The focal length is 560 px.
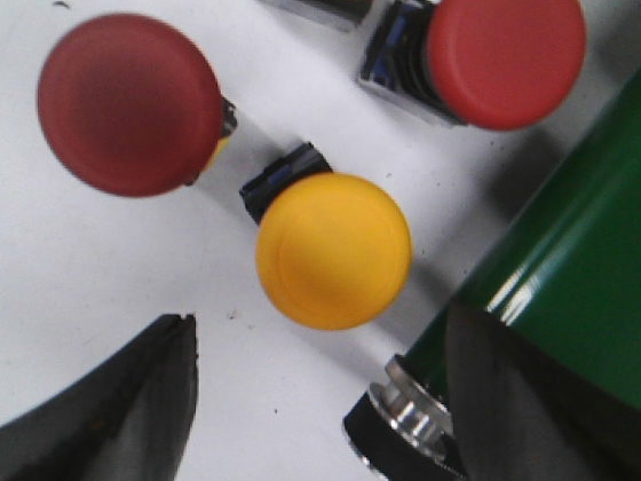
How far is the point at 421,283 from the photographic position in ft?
0.724

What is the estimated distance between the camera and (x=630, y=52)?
21.0 centimetres

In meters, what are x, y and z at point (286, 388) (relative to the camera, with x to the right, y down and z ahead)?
(-0.013, 0.058, 0.223)

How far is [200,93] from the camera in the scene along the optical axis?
12.1 centimetres

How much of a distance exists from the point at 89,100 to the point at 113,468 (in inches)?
2.98

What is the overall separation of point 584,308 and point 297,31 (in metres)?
0.126

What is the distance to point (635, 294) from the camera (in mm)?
155

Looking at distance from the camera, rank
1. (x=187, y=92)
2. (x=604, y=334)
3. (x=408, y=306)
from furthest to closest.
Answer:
(x=408, y=306) → (x=604, y=334) → (x=187, y=92)

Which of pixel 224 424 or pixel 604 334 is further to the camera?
pixel 224 424

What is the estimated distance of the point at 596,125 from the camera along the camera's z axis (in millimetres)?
153

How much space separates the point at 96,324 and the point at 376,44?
13.9cm

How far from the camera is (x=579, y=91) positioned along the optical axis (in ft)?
0.692

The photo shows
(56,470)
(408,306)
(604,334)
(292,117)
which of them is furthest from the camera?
(408,306)

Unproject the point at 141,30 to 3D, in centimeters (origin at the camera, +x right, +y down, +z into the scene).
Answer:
(-3.8, -4.4, 11.7)

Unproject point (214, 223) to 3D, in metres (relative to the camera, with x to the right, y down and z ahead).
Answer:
(-0.038, -0.006, 0.203)

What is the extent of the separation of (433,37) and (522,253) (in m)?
0.062

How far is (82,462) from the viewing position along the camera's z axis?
0.226ft

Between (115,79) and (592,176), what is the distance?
0.120m

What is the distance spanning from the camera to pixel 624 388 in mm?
161

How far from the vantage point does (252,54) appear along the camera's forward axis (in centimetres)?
19.1

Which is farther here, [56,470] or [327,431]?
[327,431]

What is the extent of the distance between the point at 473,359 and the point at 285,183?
0.258 ft

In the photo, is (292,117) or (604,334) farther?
(292,117)
